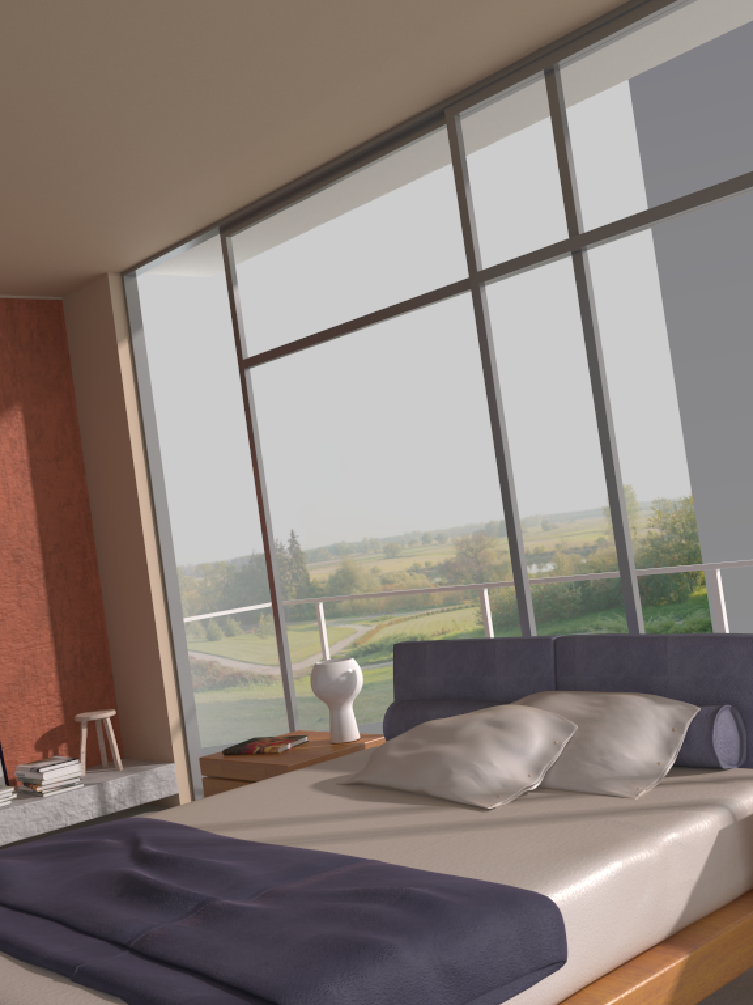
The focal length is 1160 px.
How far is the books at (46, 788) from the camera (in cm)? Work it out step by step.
Opposite edges: (16, 790), (83, 785)
True size ≈ 37.7 cm
Size in pixels = √((83 - 16)² + (790 - 785)²) = 67 px
Distance = focal length × true size / size in pixels = 1160 × 37.7 / 67 = 652.7 cm
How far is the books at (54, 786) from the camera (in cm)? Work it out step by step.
Opposite edges: (16, 790), (83, 783)
True size ≈ 37.6 cm
Size in pixels = √((83 - 16)² + (790 - 783)²) = 67 px
Distance = focal length × true size / size in pixels = 1160 × 37.6 / 67 = 651.0 cm
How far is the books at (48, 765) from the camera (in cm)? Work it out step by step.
Opposite edges: (15, 767), (80, 761)
True size ≈ 35.7 cm
Size in pixels = √((80 - 15)² + (767 - 761)²) = 65 px
Distance = focal length × true size / size in pixels = 1160 × 35.7 / 65 = 637.1 cm
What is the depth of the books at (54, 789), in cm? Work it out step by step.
Opposite edges: (16, 792), (83, 786)
True size ≈ 37.6 cm
Size in pixels = √((83 - 16)² + (792 - 786)²) = 67 px
Distance = focal length × true size / size in pixels = 1160 × 37.6 / 67 = 651.0 cm
